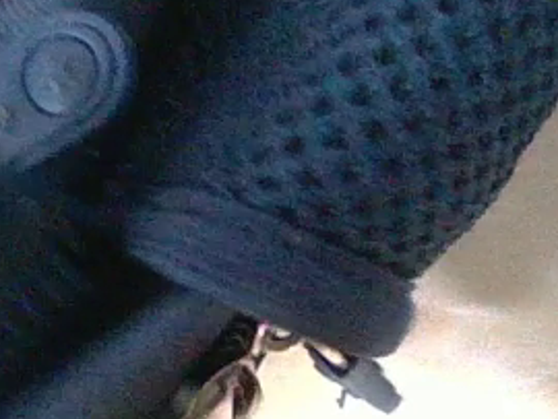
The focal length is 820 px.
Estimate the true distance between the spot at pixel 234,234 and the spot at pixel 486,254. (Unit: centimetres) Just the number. 7.3
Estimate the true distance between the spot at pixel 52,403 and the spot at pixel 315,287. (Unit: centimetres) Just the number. 3.0
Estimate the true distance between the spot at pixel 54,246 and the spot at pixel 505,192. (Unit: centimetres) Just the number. 8.4
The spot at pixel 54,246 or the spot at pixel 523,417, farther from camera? spot at pixel 523,417
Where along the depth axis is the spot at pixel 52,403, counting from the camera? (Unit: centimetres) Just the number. 8.3
